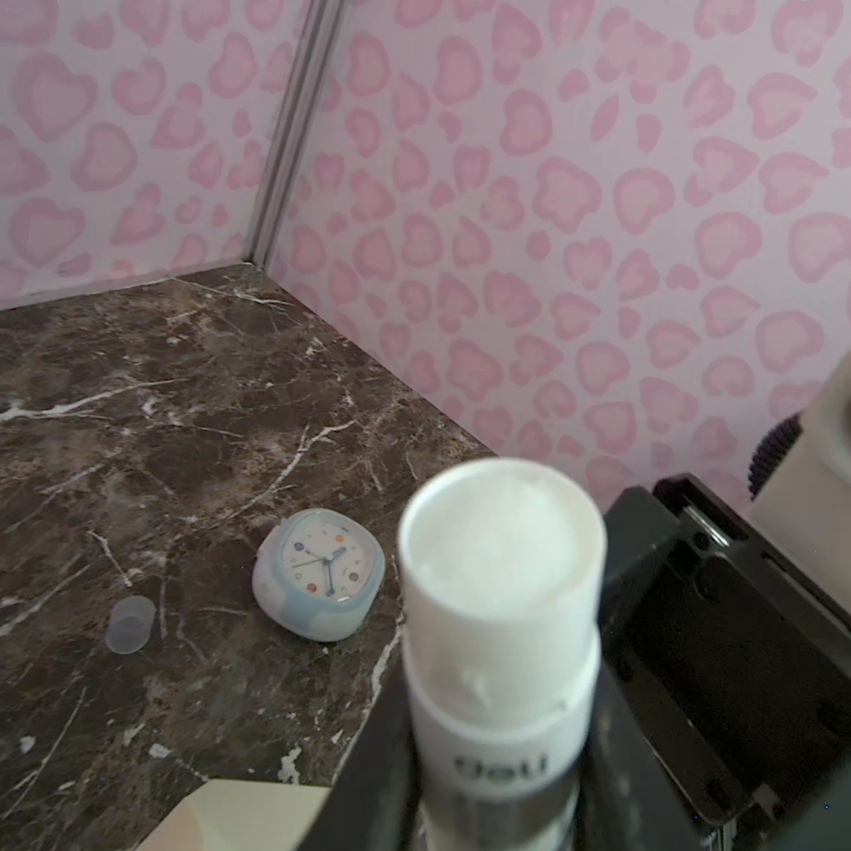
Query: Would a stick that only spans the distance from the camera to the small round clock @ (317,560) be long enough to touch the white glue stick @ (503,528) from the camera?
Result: Yes
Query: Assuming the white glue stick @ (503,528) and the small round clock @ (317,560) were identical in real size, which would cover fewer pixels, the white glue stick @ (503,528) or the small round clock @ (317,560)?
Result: The small round clock
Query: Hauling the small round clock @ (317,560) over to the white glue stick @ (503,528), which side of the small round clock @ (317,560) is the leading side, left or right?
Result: Right
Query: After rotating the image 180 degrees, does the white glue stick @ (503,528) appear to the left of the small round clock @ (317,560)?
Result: Yes
